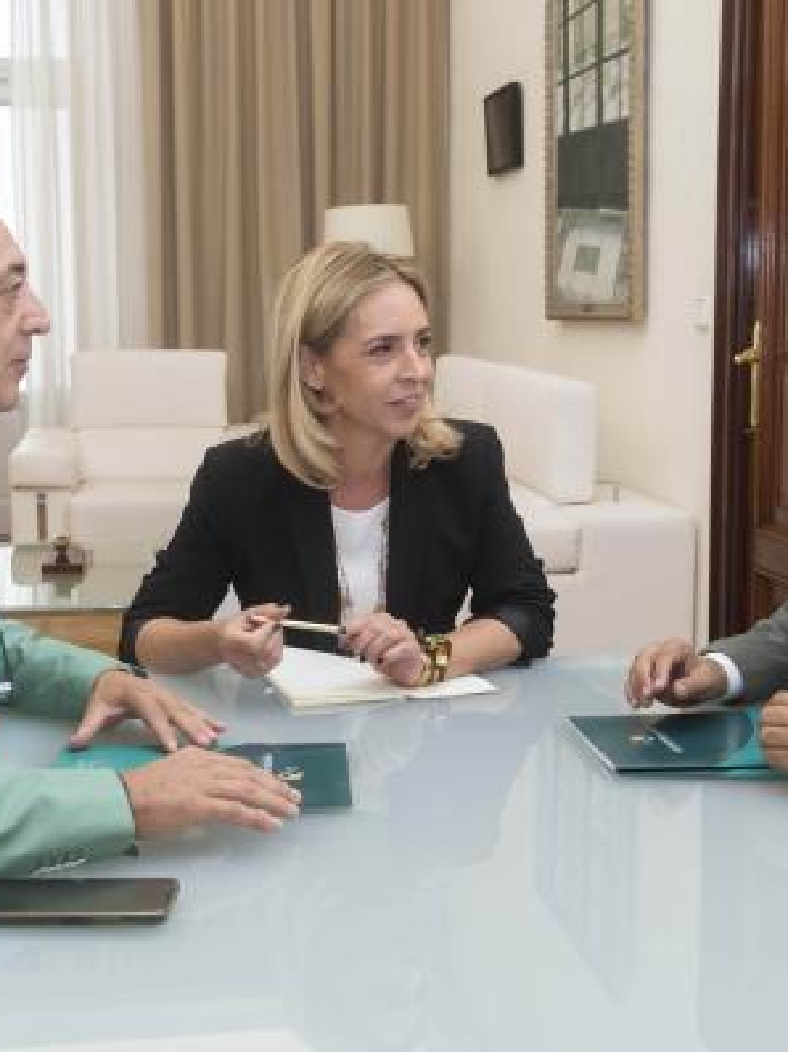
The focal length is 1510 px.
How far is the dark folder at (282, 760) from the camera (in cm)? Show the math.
Endpoints: (55, 766), (350, 766)
Physical size ≈ 29.9 cm
Size in pixels = 350 - 55 = 295 px
Depth = focal length * physical size / size in pixels = 1510 * 29.9 / 295 = 153.0 cm
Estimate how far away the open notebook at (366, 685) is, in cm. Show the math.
Endpoints: (281, 659), (492, 692)
Physical size ≈ 26.5 cm
Size in pixels = sqrt((492 - 281)^2 + (692 - 659)^2) = 214 px
Depth = focal length * physical size / size in pixels = 1510 * 26.5 / 214 = 187.0 cm
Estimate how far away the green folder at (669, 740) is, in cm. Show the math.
Endpoints: (582, 741), (759, 732)
Physical size ≈ 18.6 cm
Size in pixels = sqrt((759 - 582)^2 + (741 - 732)^2) = 177 px
Depth = focal length * physical size / size in pixels = 1510 * 18.6 / 177 = 158.7 cm
